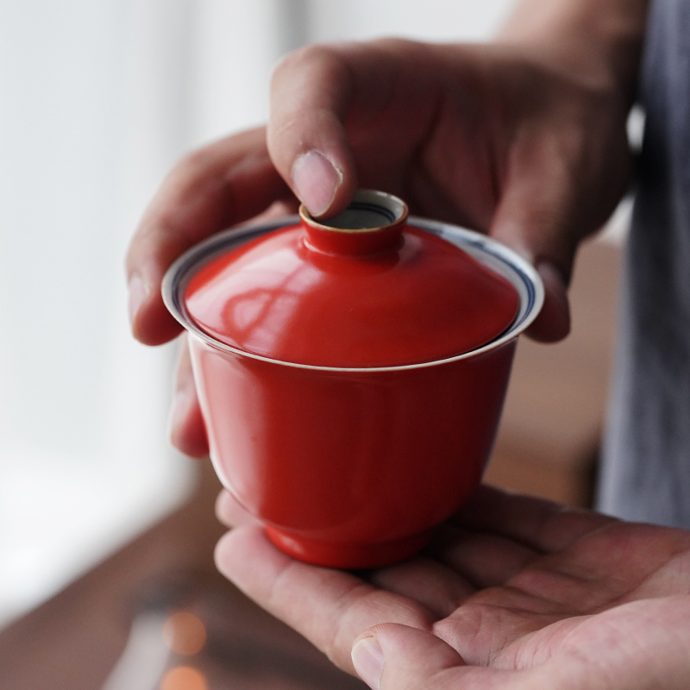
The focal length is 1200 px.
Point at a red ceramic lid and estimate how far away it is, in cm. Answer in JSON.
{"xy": [353, 293], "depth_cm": 28.5}
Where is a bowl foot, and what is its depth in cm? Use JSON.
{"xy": [348, 550], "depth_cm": 31.4}
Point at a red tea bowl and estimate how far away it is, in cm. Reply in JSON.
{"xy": [357, 412], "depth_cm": 27.6}
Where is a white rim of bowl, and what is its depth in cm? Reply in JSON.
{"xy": [445, 231], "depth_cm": 33.1}
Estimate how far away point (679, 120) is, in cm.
35.3
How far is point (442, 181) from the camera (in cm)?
38.6
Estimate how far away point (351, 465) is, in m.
0.285
